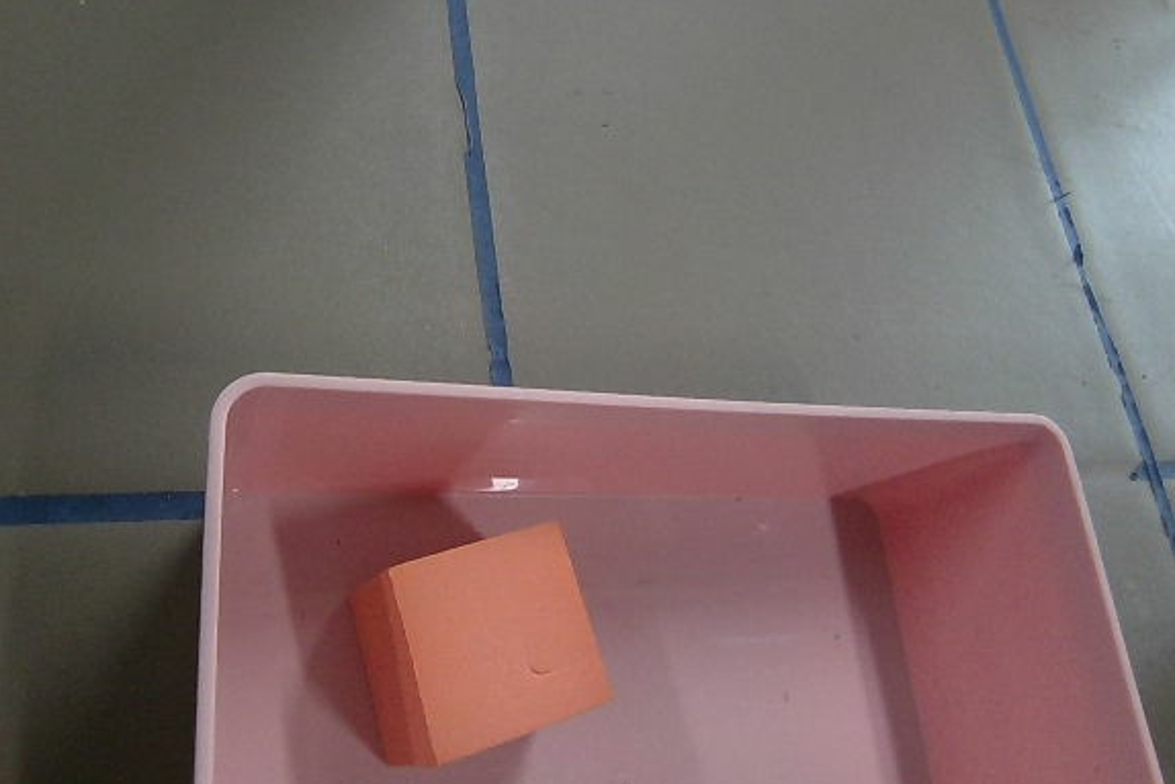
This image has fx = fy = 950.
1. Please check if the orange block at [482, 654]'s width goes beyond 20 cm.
Nope
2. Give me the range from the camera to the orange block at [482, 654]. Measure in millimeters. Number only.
301
